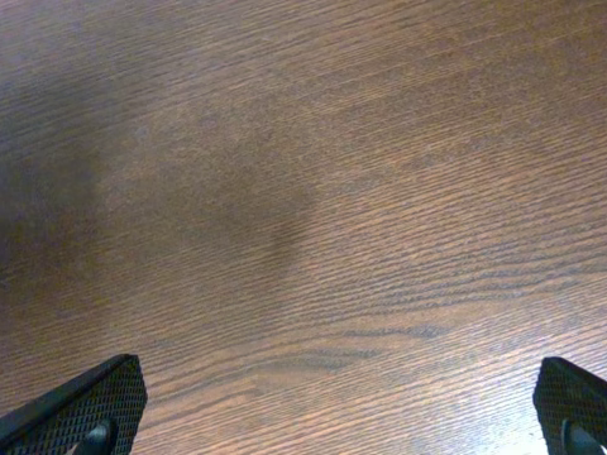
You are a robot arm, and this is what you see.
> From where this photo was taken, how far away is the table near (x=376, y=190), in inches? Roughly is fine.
Approximately 9 inches
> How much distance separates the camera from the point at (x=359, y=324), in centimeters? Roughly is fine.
Approximately 21 centimeters
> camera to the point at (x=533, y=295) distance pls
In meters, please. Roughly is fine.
Approximately 0.20 meters
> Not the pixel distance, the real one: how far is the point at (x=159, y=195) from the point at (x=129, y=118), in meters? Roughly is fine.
Approximately 0.05 meters
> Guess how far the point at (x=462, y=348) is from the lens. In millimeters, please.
Approximately 202 millimeters
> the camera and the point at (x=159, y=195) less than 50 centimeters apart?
Yes
